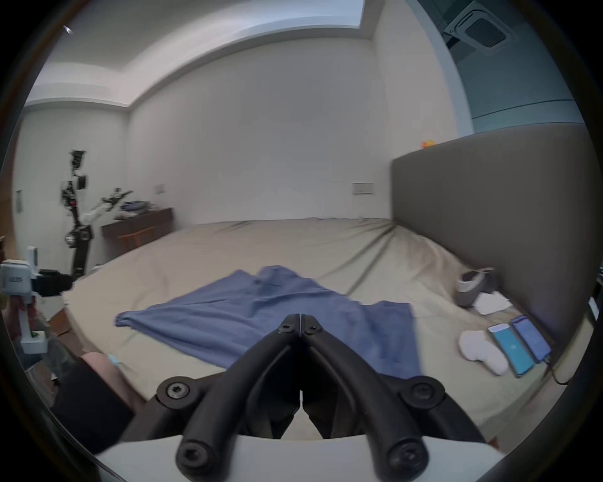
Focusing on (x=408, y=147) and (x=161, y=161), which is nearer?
(x=408, y=147)

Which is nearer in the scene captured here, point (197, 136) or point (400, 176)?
point (400, 176)

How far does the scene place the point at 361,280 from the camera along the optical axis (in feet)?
2.042

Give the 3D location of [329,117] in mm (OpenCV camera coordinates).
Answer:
(239, -1049, 1260)

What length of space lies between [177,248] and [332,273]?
103.0 cm

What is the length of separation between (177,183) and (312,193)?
4.790 ft

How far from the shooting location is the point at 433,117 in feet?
2.285

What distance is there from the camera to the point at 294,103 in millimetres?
1255

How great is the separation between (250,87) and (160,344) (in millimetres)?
1954

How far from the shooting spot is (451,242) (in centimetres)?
58.1

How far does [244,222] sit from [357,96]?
155.1 centimetres

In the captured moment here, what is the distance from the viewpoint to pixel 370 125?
1.231 m

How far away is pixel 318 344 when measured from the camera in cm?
7.4

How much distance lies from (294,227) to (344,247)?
64.9cm

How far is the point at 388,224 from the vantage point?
139.2cm

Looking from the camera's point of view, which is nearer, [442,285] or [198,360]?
[198,360]

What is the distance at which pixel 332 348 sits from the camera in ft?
0.229

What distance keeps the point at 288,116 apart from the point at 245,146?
46.4cm

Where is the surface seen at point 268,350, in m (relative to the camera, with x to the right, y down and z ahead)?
(-0.015, 0.049, 0.069)

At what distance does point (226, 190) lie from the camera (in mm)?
1537

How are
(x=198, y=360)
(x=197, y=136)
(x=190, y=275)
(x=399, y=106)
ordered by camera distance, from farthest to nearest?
(x=197, y=136) → (x=399, y=106) → (x=190, y=275) → (x=198, y=360)

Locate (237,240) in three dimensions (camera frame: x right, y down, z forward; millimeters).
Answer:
(-441, -4, 1186)

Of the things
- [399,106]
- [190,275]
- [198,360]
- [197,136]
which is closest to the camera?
[198,360]
